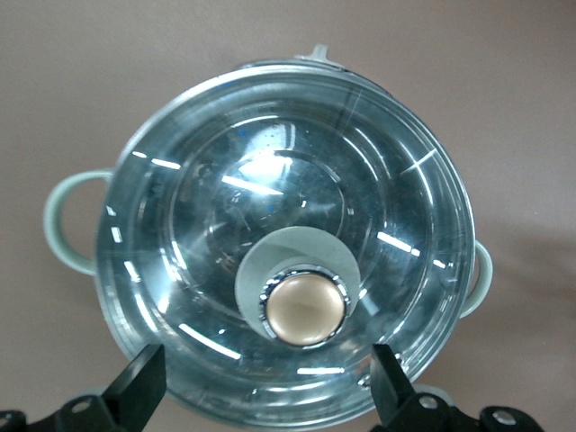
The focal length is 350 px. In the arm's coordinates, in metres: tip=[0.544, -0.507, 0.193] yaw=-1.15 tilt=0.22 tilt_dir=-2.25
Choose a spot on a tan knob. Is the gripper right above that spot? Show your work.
Tan knob: at (304, 306)
Spot straight below the gripper: (268, 342)
Offset right in the image ≈ 0.018 m
Offset up in the image ≈ 0.020 m
Image right, in the arm's axes = (cos(yaw), sin(yaw)) = (cos(-1.15), sin(-1.15)) = (0.408, -0.913)
Image up, in the arm's axes = (-sin(yaw), cos(yaw)) = (0.913, 0.408)
Move = offset right · image right + offset up · image up = 0.018 · (0.408, -0.913) + 0.020 · (0.913, 0.408) = (0.026, -0.008) m
New position = tip + move = (0.544, -0.507) + (0.026, -0.008) = (0.570, -0.515) m
Length of the move = √(0.026² + (-0.008)²) = 0.027 m
Lined up (within 0.02 m)? 0.027 ≥ 0.02, so no
